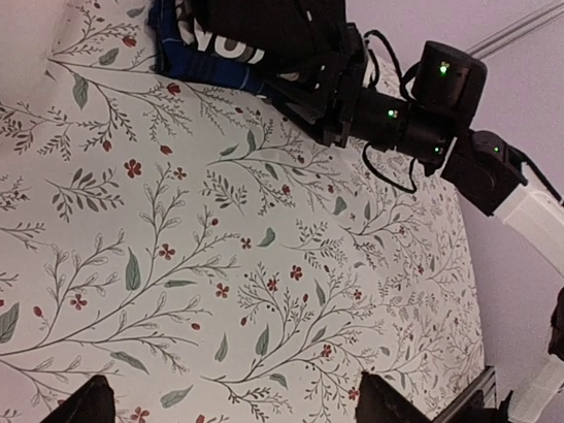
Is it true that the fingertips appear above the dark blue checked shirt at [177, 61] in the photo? no
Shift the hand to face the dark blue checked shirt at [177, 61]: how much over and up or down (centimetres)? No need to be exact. left by 6 centimeters, up by 9 centimeters
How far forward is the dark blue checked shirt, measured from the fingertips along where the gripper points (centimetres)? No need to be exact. about 30 centimeters
